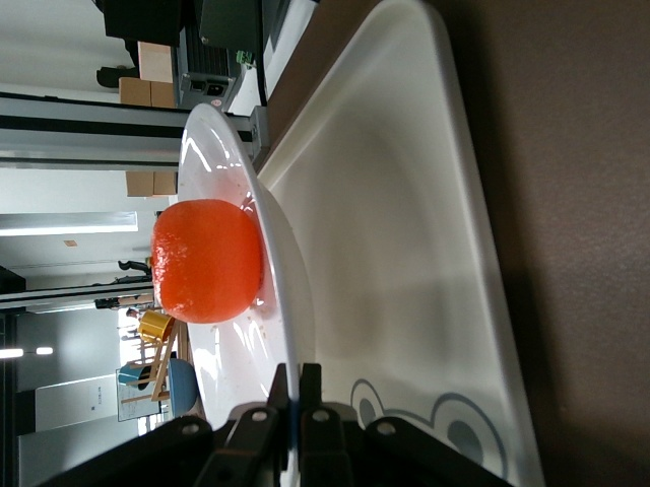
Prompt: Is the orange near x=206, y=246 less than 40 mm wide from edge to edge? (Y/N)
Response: N

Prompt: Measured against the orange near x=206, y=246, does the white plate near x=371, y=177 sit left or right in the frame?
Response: right

